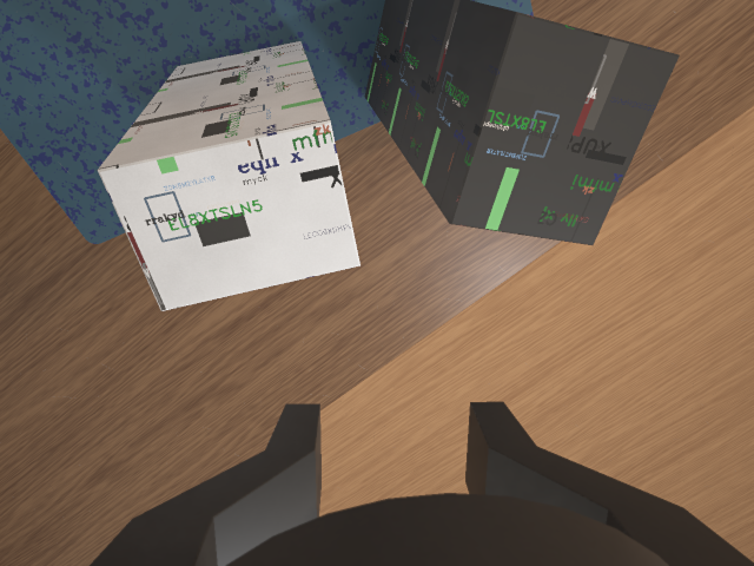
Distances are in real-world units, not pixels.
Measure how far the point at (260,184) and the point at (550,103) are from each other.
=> ~0.126 metres
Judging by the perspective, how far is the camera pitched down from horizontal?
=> ~58 deg
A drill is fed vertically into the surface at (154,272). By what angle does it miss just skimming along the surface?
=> ~90 deg
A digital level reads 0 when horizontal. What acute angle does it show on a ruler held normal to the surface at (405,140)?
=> ~0 deg
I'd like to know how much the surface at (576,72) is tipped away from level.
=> ~0 deg
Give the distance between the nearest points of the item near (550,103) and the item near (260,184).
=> ~0.042 metres
